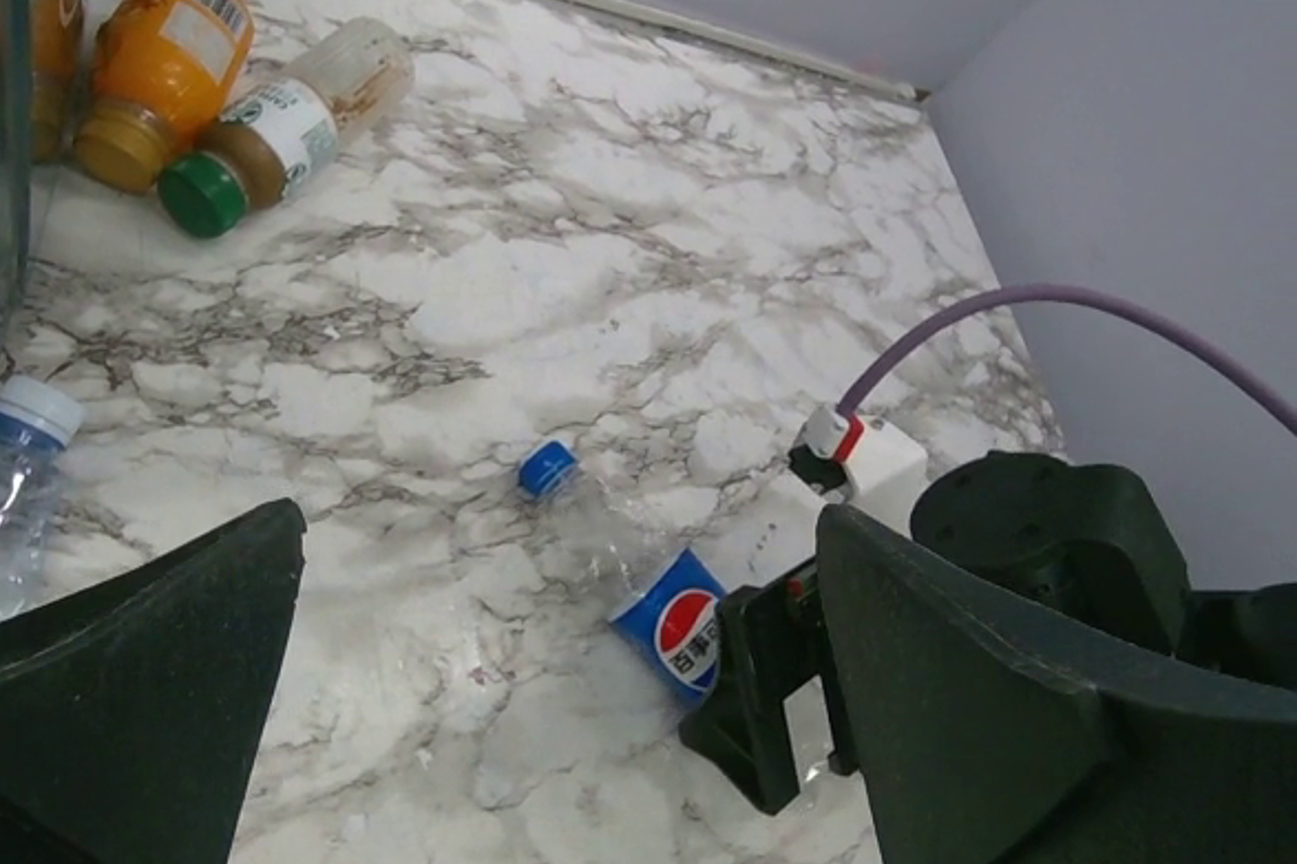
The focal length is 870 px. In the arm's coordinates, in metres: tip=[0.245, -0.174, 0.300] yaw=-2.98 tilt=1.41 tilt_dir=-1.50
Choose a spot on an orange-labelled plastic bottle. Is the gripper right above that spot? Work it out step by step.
Orange-labelled plastic bottle: pixel (171, 51)
Going straight down, the gripper lands at: (264, 749)
Offset right in the picture ≈ -0.111 m
Offset up in the picture ≈ 0.309 m
Picture right, in the arm's axes = (cos(yaw), sin(yaw)) = (cos(-2.98), sin(-2.98)) = (-0.987, -0.161)
Picture up, in the arm's axes = (-sin(yaw), cos(yaw)) = (0.161, -0.987)
Move = offset right × picture right + offset up × picture up = -0.111 × (-0.987, -0.161) + 0.309 × (0.161, -0.987) = (0.159, -0.287) m
Goal = tip + move = (0.245, -0.174) + (0.159, -0.287) = (0.404, -0.461) m
Length of the move = √(0.159² + (-0.287)²) = 0.328 m
Lined up (within 0.02 m)? 0.328 ≥ 0.02, so no
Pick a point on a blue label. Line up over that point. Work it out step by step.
Blue label: pixel (670, 624)
Going straight down, the gripper lands at: (264, 749)
Offset right in the picture ≈ 0.177 m
Offset up in the picture ≈ 0.065 m
Picture right, in the arm's axes = (cos(yaw), sin(yaw)) = (cos(-2.98), sin(-2.98)) = (-0.987, -0.161)
Picture up, in the arm's axes = (-sin(yaw), cos(yaw)) = (0.161, -0.987)
Move = offset right × picture right + offset up × picture up = 0.177 × (-0.987, -0.161) + 0.065 × (0.161, -0.987) = (-0.164, -0.093) m
Goal = tip + move = (0.245, -0.174) + (-0.164, -0.093) = (0.081, -0.267) m
Length of the move = √((-0.164)² + (-0.093)²) = 0.189 m
Lined up before the move (within 0.02 m)? 0.189 ≥ 0.02, so no
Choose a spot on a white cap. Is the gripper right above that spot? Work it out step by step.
White cap: pixel (32, 403)
Going straight down, the gripper lands at: (264, 749)
Offset right in the picture ≈ -0.119 m
Offset up in the picture ≈ 0.118 m
Picture right, in the arm's axes = (cos(yaw), sin(yaw)) = (cos(-2.98), sin(-2.98)) = (-0.987, -0.161)
Picture up, in the arm's axes = (-sin(yaw), cos(yaw)) = (0.161, -0.987)
Move = offset right × picture right + offset up × picture up = -0.119 × (-0.987, -0.161) + 0.118 × (0.161, -0.987) = (0.136, -0.097) m
Goal = tip + move = (0.245, -0.174) + (0.136, -0.097) = (0.381, -0.271) m
Length of the move = √(0.136² + (-0.097)²) = 0.167 m
Lined up (within 0.02 m)? 0.167 ≥ 0.02, so no
